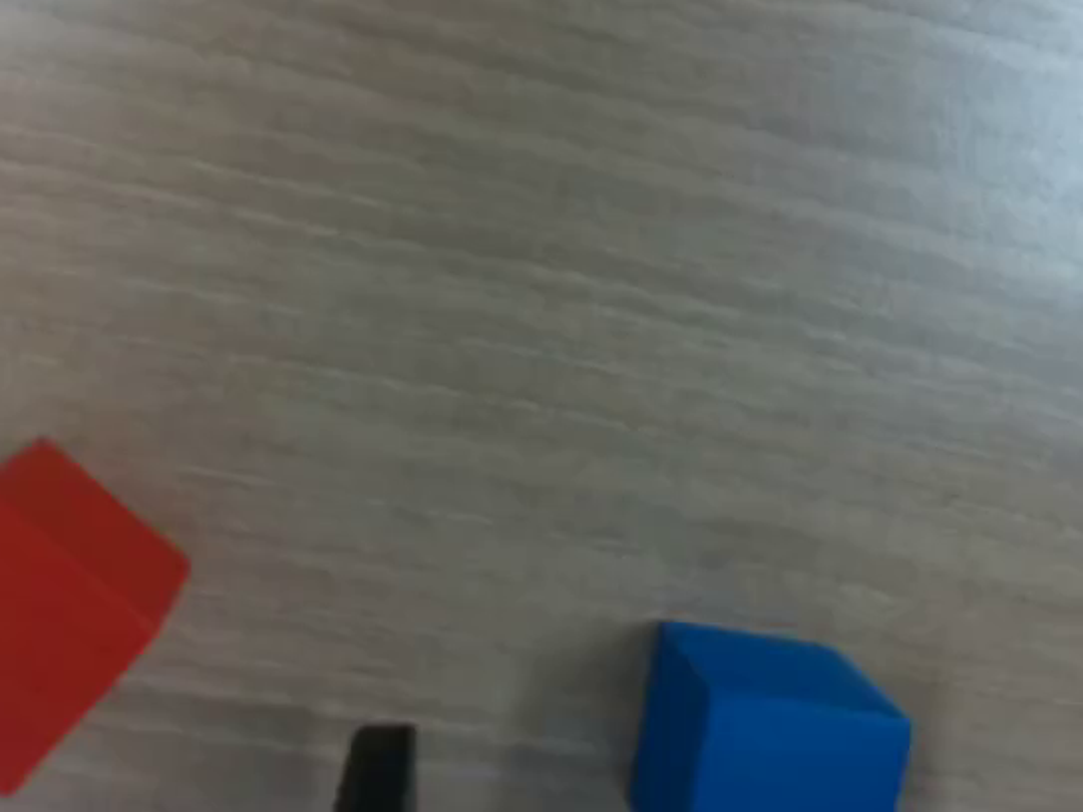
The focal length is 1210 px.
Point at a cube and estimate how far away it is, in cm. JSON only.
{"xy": [760, 725], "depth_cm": 14.3}
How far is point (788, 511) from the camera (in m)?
0.166
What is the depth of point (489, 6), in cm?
15.5
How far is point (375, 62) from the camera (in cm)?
15.4
